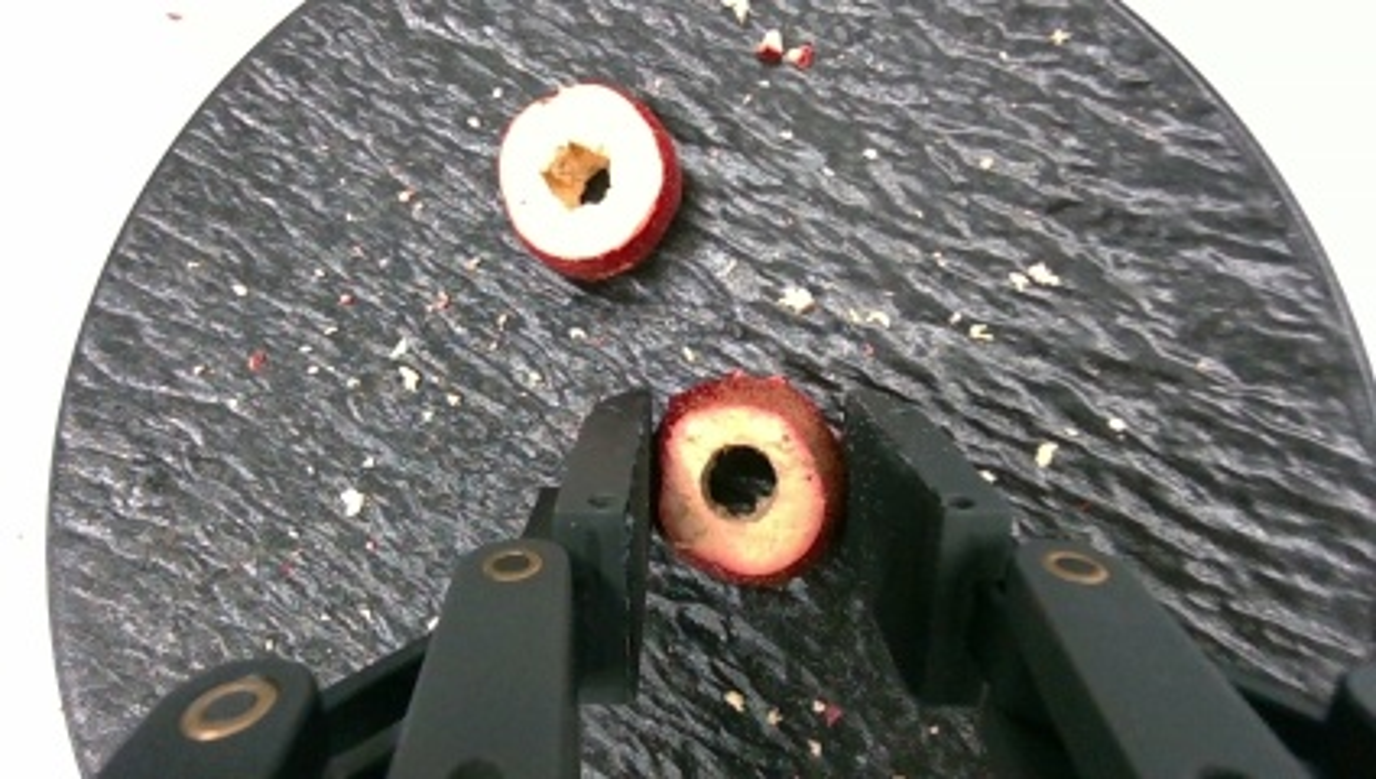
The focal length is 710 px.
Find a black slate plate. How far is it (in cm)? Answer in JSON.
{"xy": [1053, 326], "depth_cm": 10.5}
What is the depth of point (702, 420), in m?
0.085
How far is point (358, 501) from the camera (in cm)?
13.0
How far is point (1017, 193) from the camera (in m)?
0.107
